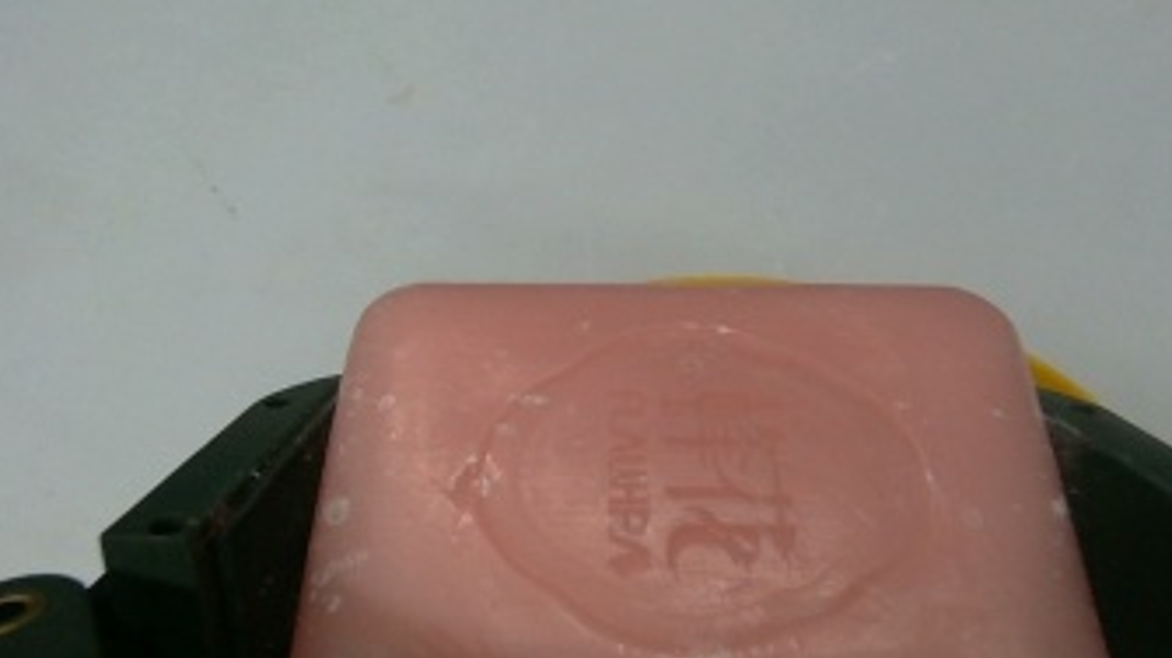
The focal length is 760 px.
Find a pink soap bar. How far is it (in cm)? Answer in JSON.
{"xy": [694, 558], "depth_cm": 6.8}
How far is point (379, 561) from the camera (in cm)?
6.9
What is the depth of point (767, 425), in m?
0.07
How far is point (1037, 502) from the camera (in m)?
0.07
